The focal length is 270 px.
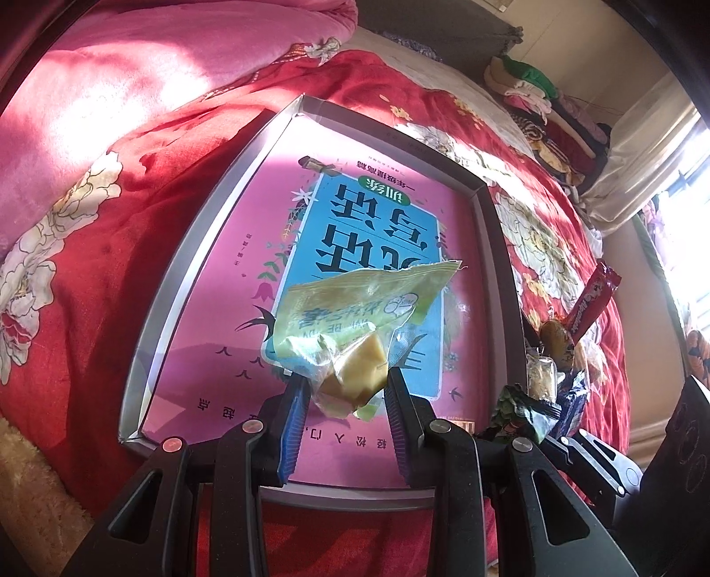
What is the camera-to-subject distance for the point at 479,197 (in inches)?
10.53

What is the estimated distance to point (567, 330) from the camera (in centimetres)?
19.1

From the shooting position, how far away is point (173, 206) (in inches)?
6.02

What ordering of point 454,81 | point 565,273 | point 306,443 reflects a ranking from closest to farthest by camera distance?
point 306,443, point 565,273, point 454,81

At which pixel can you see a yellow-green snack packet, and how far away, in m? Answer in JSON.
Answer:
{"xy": [355, 311], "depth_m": 0.100}

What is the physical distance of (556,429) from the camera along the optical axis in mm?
168

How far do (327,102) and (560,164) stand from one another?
1.776 m

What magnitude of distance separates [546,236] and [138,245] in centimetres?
48.5

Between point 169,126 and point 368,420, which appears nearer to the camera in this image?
point 368,420

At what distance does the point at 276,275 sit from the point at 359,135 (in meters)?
0.182

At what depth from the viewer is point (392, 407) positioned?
0.095 metres

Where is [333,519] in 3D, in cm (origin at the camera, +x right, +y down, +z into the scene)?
(-0.8, 11.6, 11.4)

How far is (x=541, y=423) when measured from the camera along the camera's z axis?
0.351 ft

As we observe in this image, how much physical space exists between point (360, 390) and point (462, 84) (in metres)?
1.331

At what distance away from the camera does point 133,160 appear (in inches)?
5.93

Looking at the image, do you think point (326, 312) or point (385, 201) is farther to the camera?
point (385, 201)

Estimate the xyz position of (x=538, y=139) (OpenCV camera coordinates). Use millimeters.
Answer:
(1107, -965, 1095)

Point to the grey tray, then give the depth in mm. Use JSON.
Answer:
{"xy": [497, 249], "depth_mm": 228}

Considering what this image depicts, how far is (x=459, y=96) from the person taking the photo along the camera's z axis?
65.2cm
